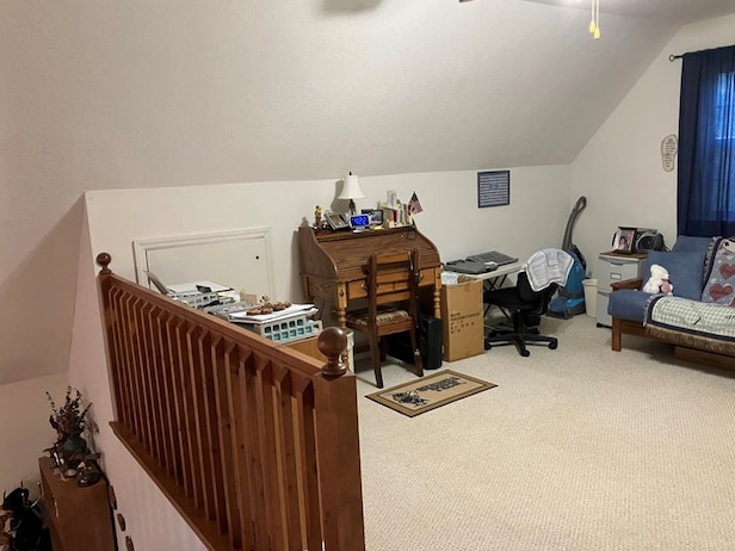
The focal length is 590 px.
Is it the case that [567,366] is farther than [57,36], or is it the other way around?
[567,366]

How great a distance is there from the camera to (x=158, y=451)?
2708mm

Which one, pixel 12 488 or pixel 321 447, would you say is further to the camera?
pixel 12 488

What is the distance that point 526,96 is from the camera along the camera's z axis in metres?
4.46

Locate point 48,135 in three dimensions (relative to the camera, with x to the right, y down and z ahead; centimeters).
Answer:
(-146, -64, 272)

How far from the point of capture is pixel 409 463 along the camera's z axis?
301cm

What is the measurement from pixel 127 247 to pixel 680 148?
4.37m

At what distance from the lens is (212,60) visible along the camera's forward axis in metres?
2.83

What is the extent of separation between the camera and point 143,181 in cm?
327

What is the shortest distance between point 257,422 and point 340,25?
2.14 metres

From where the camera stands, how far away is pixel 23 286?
131 inches

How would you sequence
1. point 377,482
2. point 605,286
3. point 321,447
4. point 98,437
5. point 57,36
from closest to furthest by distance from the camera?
point 321,447 → point 57,36 → point 377,482 → point 98,437 → point 605,286

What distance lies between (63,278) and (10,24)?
1.60m

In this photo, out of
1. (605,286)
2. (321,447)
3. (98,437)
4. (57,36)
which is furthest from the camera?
(605,286)

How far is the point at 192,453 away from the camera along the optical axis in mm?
2216

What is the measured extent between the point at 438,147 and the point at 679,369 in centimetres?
234

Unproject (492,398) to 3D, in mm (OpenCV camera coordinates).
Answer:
(790, 781, 3747)

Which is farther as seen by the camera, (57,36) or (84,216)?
(84,216)

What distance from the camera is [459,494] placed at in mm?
2713

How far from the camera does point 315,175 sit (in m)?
4.05

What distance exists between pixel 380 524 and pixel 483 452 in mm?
788

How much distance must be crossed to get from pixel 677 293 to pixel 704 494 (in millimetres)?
2218

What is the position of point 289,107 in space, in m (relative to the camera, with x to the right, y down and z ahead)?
(-0.44, -0.95, 3.35)
